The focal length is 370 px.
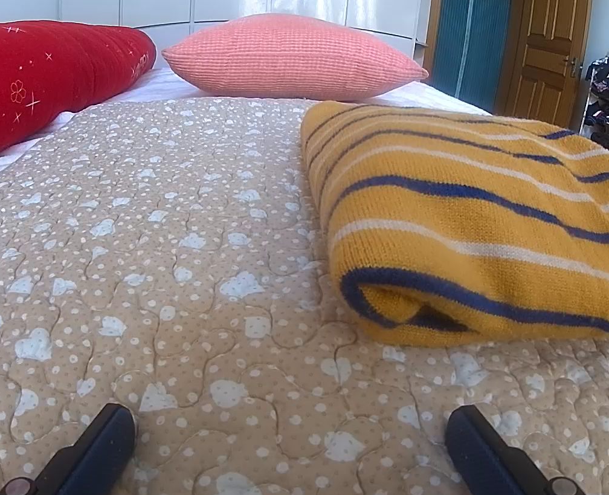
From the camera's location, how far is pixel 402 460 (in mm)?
90

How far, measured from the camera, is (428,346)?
0.422 feet

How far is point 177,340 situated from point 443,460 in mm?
97

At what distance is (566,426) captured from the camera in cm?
9.6

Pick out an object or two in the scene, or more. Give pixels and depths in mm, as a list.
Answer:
- yellow knit sweater (495,232): 113 mm
- pink cushion (290,54): 481 mm
- beige quilted bedspread (174,286): 148 mm
- wooden door (545,27): 1885 mm

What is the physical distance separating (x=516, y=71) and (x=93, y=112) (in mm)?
2970

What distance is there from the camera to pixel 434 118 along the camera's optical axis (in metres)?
0.171

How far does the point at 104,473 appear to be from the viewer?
0.222ft

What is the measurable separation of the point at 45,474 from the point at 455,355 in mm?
135

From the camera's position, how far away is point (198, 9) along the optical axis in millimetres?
1514

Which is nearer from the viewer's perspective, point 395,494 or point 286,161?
point 395,494

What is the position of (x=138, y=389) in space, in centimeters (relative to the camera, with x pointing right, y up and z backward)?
(-5.3, -4.4, -10.4)

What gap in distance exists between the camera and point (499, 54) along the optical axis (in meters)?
2.447

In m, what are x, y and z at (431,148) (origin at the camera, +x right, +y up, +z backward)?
(0.049, 0.039, -0.134)

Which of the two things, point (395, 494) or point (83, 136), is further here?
point (83, 136)

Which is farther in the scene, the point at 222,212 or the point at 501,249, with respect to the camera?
the point at 222,212

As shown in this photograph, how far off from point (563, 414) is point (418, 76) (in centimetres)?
54.2

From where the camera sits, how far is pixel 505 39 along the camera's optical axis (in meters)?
2.352
